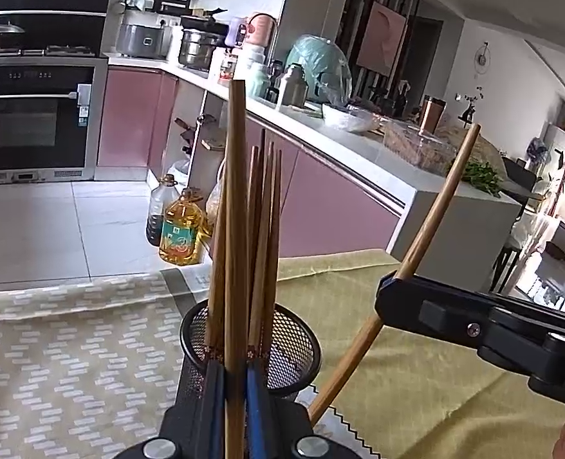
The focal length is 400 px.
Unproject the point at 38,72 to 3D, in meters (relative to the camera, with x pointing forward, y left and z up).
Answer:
(1.761, 1.295, 0.909)

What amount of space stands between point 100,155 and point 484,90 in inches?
179.81

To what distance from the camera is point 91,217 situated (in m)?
1.883

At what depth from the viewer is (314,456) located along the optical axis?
0.072m

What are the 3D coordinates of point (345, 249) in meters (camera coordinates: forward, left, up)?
(0.969, -0.156, -0.048)

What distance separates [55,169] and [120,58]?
776 mm

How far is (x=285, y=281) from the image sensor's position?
47.5 cm

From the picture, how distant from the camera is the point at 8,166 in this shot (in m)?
1.908

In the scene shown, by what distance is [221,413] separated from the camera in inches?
3.45

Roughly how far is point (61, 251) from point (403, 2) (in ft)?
12.791

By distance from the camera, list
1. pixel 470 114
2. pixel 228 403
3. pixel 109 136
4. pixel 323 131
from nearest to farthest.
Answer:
pixel 228 403 → pixel 323 131 → pixel 109 136 → pixel 470 114

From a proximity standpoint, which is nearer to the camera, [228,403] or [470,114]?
[228,403]

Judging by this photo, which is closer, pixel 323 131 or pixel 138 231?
pixel 323 131

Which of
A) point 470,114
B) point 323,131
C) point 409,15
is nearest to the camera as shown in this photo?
point 323,131

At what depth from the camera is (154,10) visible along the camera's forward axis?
2354 mm

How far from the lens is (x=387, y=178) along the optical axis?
2.759 ft

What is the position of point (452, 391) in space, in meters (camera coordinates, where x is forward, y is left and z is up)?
(0.375, -0.188, -0.168)

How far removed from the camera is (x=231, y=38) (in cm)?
187.6

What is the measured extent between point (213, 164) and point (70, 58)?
1073 mm

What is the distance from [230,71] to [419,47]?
9.902 ft

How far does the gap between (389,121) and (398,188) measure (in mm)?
395

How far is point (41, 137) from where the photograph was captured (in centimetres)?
195.2

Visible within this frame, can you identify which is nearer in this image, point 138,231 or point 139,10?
point 138,231
